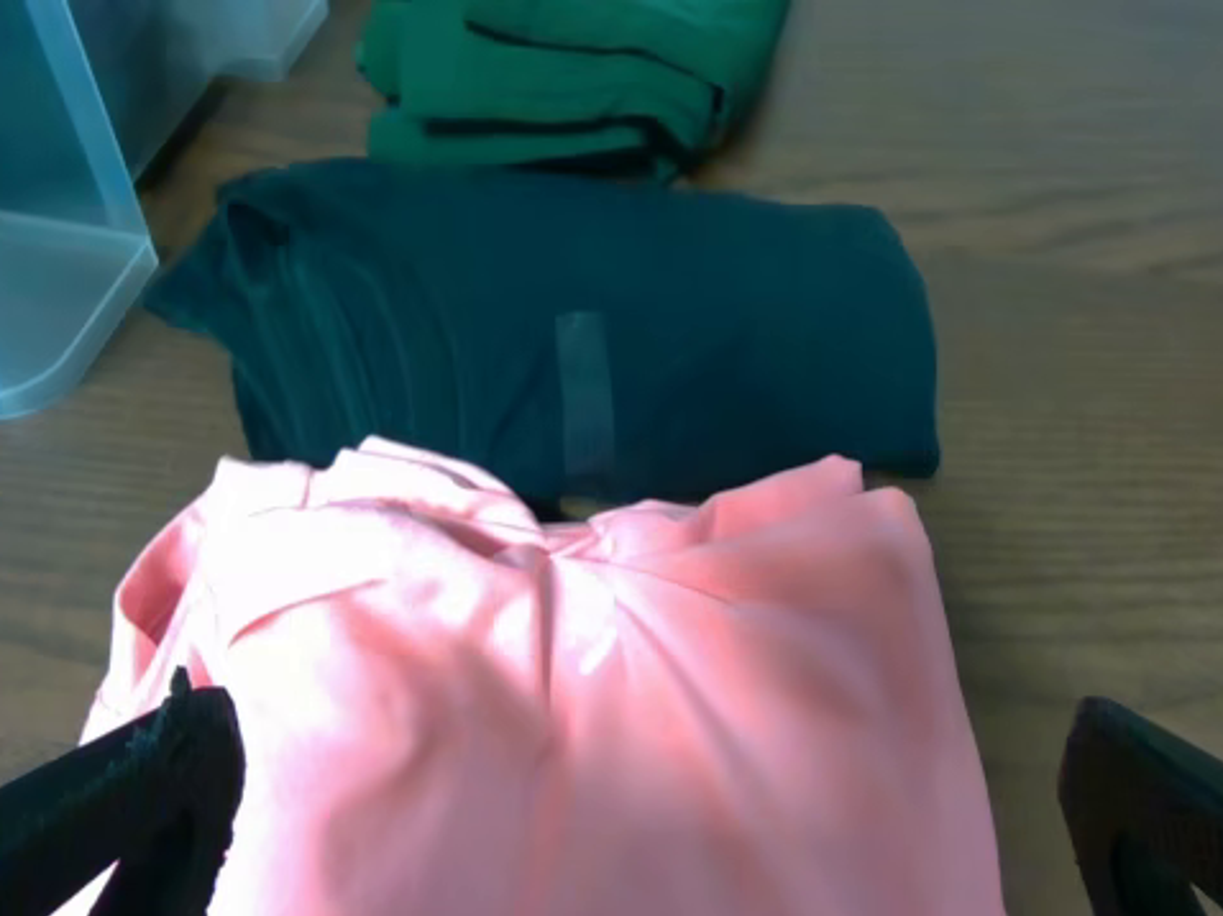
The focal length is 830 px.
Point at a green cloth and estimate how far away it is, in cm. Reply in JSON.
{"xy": [625, 341], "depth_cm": 22.1}
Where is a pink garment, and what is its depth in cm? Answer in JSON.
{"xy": [610, 717], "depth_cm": 15.9}
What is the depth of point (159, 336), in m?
0.248
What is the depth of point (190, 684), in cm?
16.1
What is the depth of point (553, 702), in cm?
16.0
